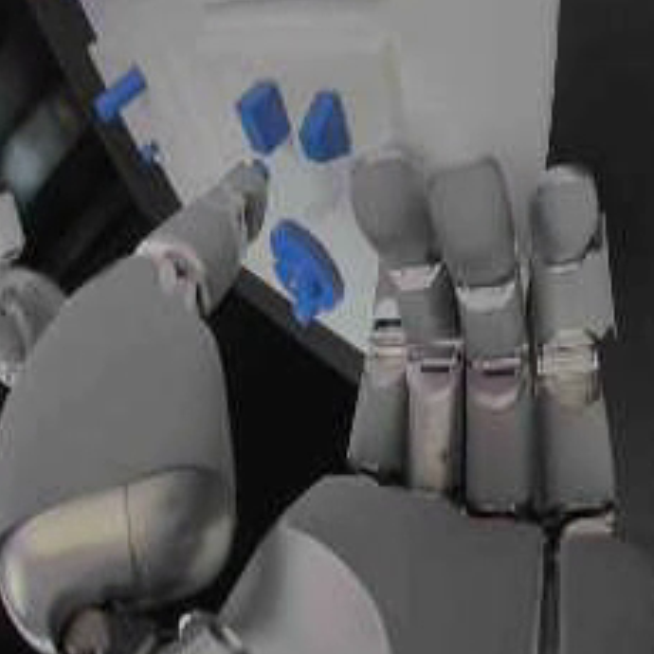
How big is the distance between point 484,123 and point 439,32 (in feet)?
0.088

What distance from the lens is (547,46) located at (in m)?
0.078

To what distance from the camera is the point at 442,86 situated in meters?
0.108

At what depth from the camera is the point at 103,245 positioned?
1090 millimetres

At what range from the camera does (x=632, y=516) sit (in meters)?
0.187

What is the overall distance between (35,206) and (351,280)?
1.170 metres

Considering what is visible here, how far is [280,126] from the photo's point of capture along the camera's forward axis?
15.6 cm

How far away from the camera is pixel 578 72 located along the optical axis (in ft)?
0.257

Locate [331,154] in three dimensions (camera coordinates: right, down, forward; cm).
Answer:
(0.1, -5.1, 13.7)

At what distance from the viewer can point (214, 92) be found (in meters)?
0.193

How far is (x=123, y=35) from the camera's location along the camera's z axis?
228 mm

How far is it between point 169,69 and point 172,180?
165 mm

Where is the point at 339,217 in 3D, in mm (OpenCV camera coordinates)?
(6, -45, 194)

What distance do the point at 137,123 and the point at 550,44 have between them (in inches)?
13.73

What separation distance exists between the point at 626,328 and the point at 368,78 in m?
0.122

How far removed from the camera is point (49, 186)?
0.955 m

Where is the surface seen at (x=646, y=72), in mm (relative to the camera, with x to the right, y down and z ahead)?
(79, -47, 65)

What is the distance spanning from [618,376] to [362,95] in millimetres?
142
